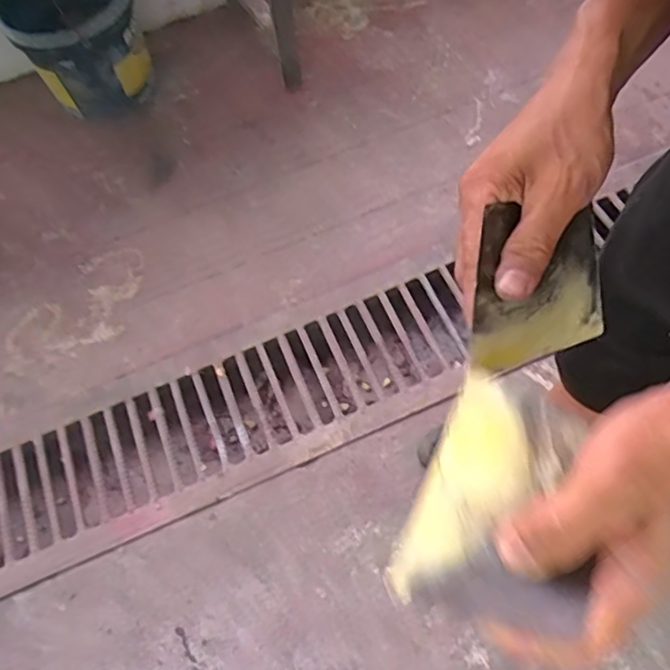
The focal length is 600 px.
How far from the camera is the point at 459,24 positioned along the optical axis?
1689mm

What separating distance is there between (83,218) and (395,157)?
811mm

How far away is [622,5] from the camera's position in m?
0.344

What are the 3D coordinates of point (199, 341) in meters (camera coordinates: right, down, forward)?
(-0.296, 0.013, 1.293)

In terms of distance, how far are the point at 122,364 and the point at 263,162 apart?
2.024 feet

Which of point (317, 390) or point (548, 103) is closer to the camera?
point (548, 103)

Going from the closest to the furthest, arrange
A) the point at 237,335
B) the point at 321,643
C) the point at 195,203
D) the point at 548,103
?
1. the point at 548,103
2. the point at 321,643
3. the point at 237,335
4. the point at 195,203

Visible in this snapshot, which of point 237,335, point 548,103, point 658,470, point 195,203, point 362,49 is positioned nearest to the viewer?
point 658,470

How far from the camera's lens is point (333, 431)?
1195mm

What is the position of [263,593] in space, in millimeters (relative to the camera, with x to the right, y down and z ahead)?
(-132, 470, 1111)

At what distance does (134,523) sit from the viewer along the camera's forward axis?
1.159 m

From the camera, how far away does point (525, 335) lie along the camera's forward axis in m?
0.371

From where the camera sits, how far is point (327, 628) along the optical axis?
108.2 centimetres

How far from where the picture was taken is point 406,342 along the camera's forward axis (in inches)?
52.76

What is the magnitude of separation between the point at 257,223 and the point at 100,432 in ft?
1.954

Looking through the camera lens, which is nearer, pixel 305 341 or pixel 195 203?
pixel 305 341

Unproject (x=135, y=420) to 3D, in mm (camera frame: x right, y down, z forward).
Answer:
(-438, 187, 1308)

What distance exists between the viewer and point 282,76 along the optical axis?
1.627 meters

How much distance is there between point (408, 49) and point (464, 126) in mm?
332

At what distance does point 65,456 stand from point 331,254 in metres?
0.735

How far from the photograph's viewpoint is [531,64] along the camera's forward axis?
161.6cm

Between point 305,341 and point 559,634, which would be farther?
point 305,341

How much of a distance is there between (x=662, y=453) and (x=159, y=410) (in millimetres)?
1108
